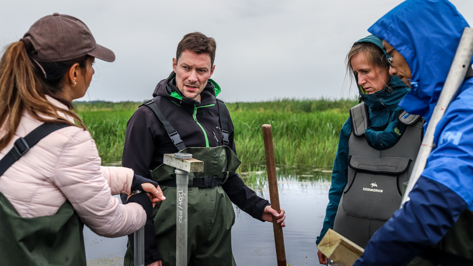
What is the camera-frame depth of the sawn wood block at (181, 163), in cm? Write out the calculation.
Opposite edges: (163, 158), (203, 168)
Physical size across the line of sight ≈ 21.3 cm
Size in the image = √((203 - 163)² + (168 - 158)²) = 41 px
Focal length ≈ 380 px
Depth = focal length · physical size / size in the image = 380 · 21.3 / 41 = 197.4 cm
